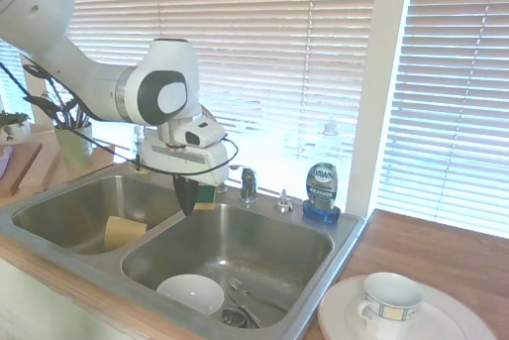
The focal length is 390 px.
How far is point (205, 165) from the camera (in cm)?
71.6
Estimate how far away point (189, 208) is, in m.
0.815
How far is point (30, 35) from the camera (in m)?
0.438
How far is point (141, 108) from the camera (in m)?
0.600
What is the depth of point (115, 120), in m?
0.659
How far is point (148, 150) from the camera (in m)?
0.812
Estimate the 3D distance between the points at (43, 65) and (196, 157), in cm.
29.5
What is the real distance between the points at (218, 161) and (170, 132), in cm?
10.1
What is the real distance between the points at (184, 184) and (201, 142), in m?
0.135
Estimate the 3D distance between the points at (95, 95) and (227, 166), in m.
0.261
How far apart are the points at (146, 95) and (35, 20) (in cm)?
19.8
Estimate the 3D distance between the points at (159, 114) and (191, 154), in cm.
13.6
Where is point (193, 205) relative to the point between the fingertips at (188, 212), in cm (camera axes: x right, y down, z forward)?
1.1, -1.5, -1.3
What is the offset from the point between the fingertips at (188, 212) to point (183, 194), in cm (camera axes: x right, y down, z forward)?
-0.9, -3.8, -2.6
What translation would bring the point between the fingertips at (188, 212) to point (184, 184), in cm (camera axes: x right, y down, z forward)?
-0.6, -5.8, -4.6
